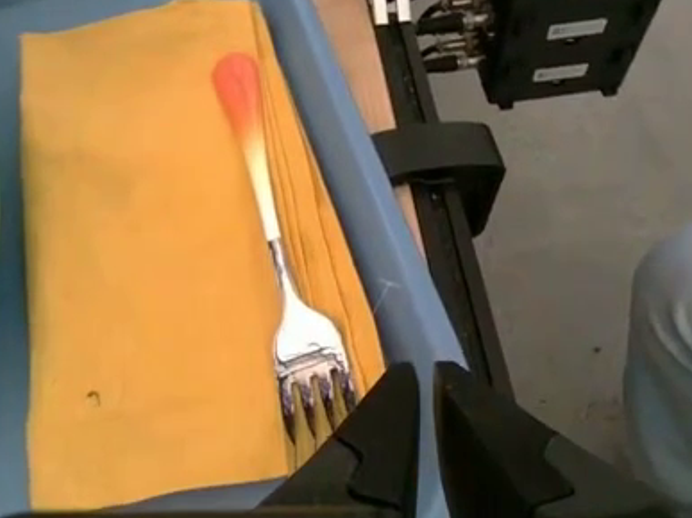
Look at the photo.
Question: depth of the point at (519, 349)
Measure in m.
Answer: The camera is 1.044 metres from the point at (519, 349).

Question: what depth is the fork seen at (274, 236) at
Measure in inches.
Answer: Roughly 8.8 inches from the viewpoint.

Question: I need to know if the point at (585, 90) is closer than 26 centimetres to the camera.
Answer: No.

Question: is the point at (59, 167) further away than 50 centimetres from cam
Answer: No.

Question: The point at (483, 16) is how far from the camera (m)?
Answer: It's about 0.450 metres away.

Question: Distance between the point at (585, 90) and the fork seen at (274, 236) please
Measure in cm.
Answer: About 37.7 centimetres apart.

